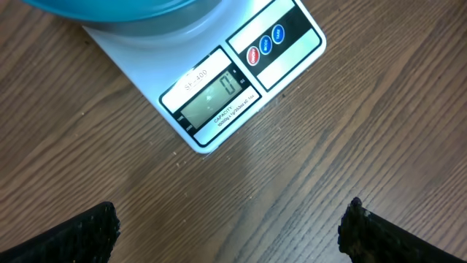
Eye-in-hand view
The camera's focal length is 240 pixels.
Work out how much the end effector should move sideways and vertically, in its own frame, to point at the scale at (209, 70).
2.0 centimeters to the left and 3.2 centimeters up.
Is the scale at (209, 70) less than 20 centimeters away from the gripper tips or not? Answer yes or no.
Yes.
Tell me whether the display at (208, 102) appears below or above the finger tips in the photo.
Above.
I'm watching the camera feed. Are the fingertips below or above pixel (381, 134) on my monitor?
Below.
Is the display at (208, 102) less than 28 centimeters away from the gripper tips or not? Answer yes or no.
Yes.
